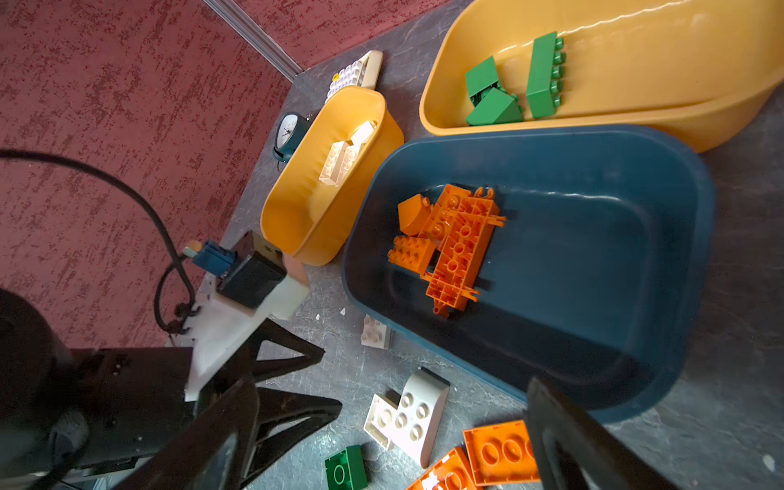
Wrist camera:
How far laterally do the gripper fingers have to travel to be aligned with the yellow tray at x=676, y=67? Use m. Estimate: 0.223 meters right.
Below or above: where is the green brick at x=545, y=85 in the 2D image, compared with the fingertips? In the 2D image, the green brick at x=545, y=85 is above the fingertips.
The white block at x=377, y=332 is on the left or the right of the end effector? Left.
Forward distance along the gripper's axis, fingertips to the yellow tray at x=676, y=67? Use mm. Around 186 millimeters forward.
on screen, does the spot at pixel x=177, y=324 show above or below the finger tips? In the image, the spot at pixel x=177, y=324 is above the finger tips.
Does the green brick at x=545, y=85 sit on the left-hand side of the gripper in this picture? Nope.
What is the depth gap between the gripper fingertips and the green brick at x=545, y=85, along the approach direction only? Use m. Something like 0.210 meters.
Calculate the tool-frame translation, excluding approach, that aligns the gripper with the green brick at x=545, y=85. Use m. You'd move 0.137 meters right and 0.094 meters up.
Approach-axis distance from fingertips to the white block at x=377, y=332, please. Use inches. Looks like 6.3 inches.
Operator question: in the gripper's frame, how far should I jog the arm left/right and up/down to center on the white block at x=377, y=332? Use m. The gripper should go 0.013 meters left and 0.127 meters down.
